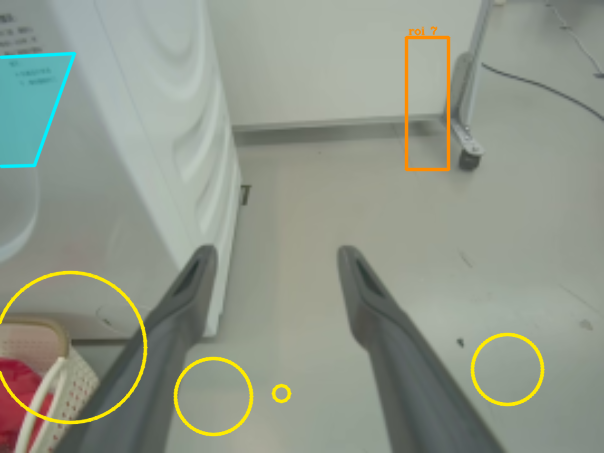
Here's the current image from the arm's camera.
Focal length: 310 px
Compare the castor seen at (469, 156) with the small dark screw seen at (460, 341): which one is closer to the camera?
The small dark screw.

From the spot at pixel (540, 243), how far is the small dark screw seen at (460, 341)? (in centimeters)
31.1 cm.

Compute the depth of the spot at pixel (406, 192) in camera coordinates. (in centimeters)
80.1 cm.

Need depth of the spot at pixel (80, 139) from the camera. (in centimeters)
23.4 cm.

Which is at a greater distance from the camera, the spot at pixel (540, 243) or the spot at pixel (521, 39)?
The spot at pixel (521, 39).

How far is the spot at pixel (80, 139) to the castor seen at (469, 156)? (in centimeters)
84.7 cm.

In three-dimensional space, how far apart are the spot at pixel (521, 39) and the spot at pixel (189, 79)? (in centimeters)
194.9 cm.

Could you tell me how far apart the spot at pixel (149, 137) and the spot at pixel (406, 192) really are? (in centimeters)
64.5 cm.

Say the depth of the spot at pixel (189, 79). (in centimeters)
45.6 cm.

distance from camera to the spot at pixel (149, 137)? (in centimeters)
29.9 cm.

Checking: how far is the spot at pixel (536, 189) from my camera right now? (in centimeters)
79.7 cm.

